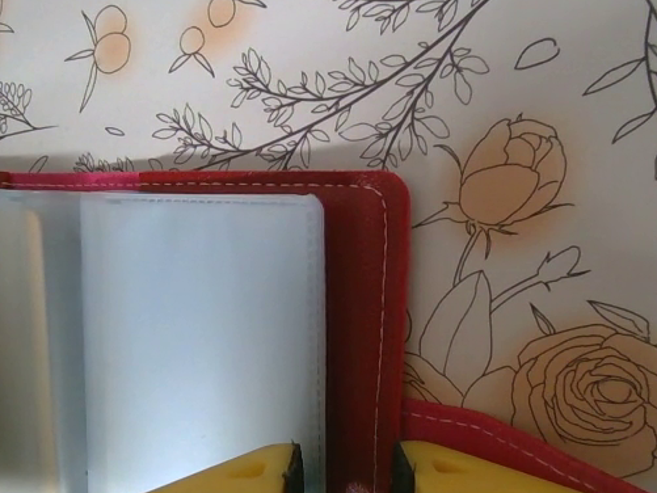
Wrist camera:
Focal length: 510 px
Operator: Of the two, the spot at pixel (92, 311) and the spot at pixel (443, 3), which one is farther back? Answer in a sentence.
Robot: The spot at pixel (92, 311), it's more distant.
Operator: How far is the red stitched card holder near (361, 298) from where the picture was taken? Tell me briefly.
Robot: About 9.4cm.
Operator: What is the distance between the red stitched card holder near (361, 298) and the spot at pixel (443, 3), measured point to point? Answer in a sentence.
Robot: It's about 5.3cm.
